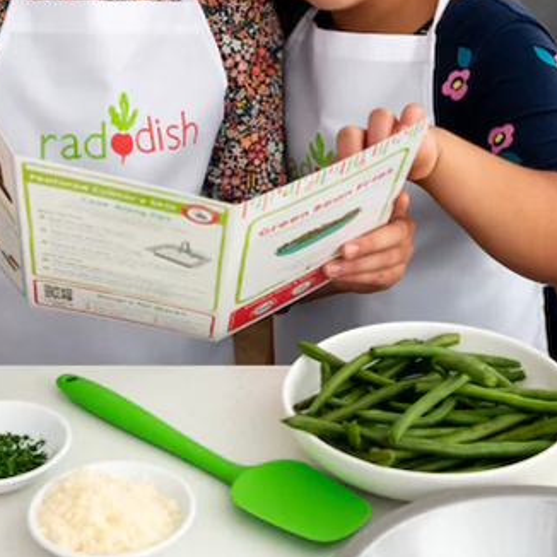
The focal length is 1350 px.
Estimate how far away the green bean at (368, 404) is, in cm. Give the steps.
Edge pixels: (328, 420), (413, 380)
Real size ≈ 7.8 cm
Size in the image = √((413 - 328)² + (420 - 380)²) = 94 px
Depth = focal length · real size / size in the image = 1350 · 7.8 / 94 = 112.0 cm
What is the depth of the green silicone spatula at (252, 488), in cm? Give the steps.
Edge pixels: (56, 382), (362, 525)
Real size ≈ 27.5 cm
Size in the image = √((362 - 56)² + (525 - 382)²) = 338 px
Depth = focal length · real size / size in the image = 1350 · 27.5 / 338 = 109.8 cm
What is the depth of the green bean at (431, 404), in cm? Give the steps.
Edge pixels: (388, 438), (465, 374)
Real size ≈ 8.2 cm
Size in the image = √((465 - 388)² + (438 - 374)²) = 100 px
Depth = focal length · real size / size in the image = 1350 · 8.2 / 100 = 110.7 cm
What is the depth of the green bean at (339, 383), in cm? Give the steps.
Edge pixels: (307, 412), (369, 352)
Real size ≈ 7.4 cm
Size in the image = √((369 - 307)² + (412 - 352)²) = 86 px
Depth = focal length · real size / size in the image = 1350 · 7.4 / 86 = 116.2 cm
